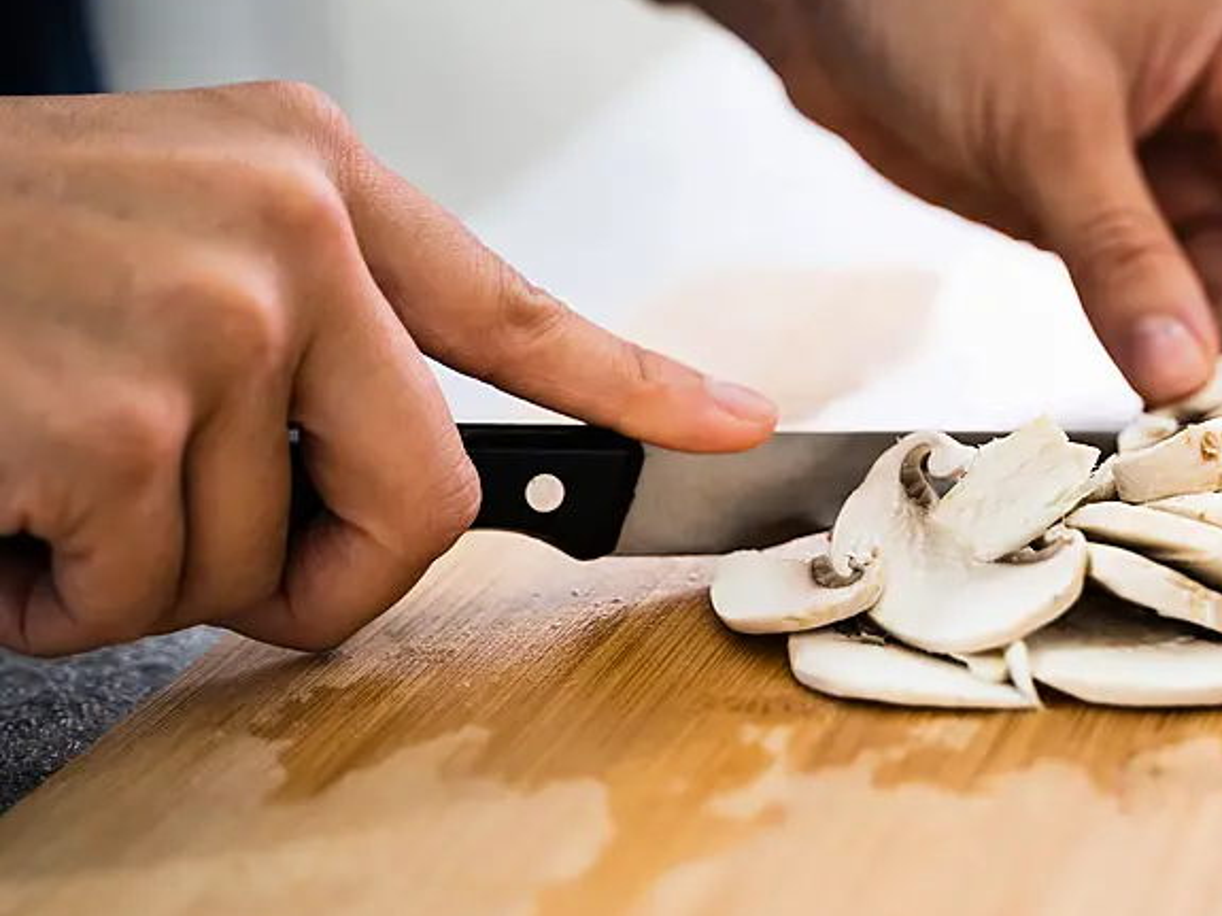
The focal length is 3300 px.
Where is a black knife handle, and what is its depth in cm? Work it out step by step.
Location: (532, 483)
Edge pixels: (294, 479), (638, 483)
Apparent size = sqrt((638 - 294)^2 + (483 - 479)^2) = 344 px
Physical size: about 6.1 cm
Depth = focal length * physical size / apparent size = 3300 * 6.1 / 344 = 58.5 cm
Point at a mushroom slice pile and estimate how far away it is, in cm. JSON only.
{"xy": [1099, 568], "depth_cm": 55.1}
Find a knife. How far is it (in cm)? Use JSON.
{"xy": [706, 492], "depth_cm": 59.4}
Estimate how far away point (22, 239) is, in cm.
49.6
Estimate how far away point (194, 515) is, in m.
0.527
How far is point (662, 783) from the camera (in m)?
0.530
